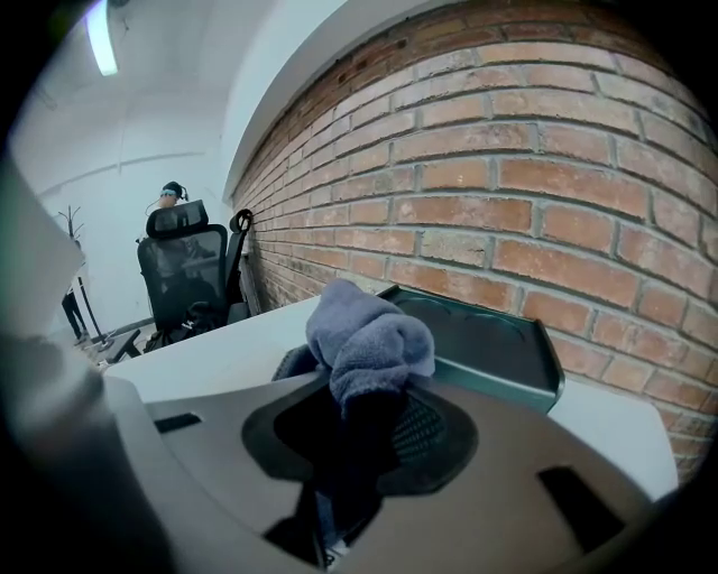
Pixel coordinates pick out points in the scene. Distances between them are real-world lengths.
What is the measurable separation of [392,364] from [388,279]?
288mm

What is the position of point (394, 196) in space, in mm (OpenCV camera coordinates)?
(62, -172, 302)

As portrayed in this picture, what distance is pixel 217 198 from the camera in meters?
1.794

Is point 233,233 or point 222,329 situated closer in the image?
point 222,329

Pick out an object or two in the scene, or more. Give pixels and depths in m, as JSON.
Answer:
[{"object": "cloth", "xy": [370, 338], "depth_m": 0.087}, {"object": "dark green tray", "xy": [482, 338], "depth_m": 0.172}]

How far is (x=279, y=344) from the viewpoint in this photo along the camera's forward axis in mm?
276

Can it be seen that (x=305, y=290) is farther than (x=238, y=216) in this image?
No

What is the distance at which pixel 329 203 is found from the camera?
0.440m

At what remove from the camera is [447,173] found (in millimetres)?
225

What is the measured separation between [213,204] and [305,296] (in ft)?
8.072

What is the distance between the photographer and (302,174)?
19.85 inches

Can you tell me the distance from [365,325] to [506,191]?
0.865ft

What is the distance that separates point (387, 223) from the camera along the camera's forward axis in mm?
329

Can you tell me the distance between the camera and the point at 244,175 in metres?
1.142

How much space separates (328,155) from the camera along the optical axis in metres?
0.397

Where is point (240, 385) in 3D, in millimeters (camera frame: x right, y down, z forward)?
(-167, 136, 184)

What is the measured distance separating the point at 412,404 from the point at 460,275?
0.241 m

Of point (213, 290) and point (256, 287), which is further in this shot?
point (256, 287)
